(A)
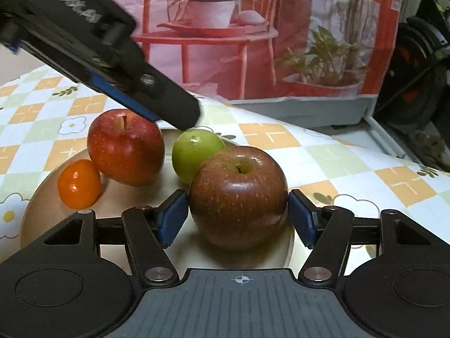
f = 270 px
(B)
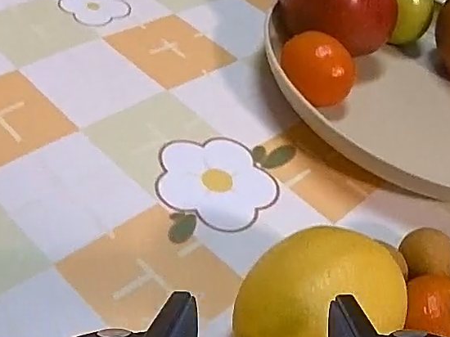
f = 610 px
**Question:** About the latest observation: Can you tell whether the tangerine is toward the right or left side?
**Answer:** right

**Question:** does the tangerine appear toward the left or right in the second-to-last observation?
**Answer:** left

